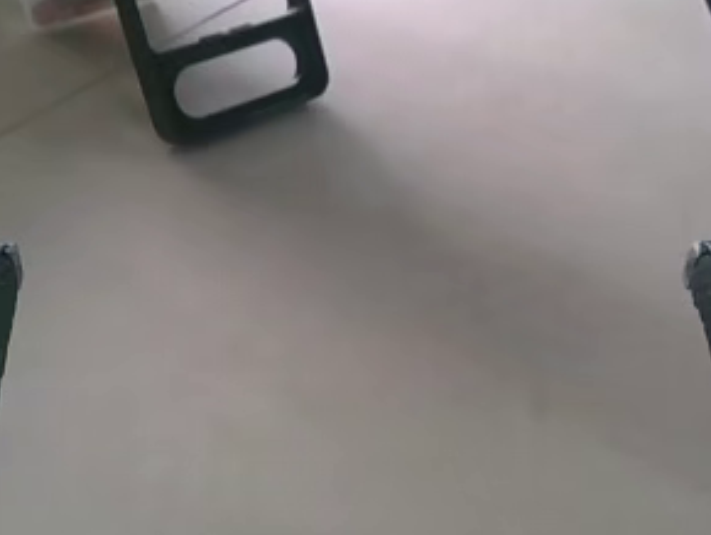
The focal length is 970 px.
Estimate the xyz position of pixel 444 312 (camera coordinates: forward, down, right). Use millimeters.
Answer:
(300, 14, 27)

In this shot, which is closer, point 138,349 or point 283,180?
point 138,349

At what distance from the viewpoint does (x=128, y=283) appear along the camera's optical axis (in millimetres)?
292

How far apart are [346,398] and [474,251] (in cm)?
8.3

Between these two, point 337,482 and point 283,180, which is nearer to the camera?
point 337,482

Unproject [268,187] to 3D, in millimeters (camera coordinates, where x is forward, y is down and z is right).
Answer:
(344, -29, -31)

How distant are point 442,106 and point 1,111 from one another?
17.6cm

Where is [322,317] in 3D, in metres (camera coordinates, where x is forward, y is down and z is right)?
(0.291, 0.015, -0.010)

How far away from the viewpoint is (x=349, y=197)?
34.3 centimetres

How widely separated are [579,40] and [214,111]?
19.2cm

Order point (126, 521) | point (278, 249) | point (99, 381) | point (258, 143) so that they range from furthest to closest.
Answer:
point (258, 143)
point (278, 249)
point (99, 381)
point (126, 521)

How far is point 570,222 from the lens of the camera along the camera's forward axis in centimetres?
34.5

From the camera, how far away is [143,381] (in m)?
0.261

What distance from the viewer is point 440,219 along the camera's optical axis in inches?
13.36

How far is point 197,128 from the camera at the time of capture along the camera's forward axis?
35.6cm

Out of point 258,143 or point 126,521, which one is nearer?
point 126,521

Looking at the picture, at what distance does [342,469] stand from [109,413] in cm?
6.2

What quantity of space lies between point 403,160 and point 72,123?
0.415ft

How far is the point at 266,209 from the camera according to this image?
0.333 meters

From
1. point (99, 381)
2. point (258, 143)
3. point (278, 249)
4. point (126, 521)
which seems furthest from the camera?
point (258, 143)

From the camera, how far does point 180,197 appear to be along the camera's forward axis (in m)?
0.332

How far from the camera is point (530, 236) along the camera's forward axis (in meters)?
0.336

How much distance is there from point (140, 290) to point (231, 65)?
14.6 centimetres
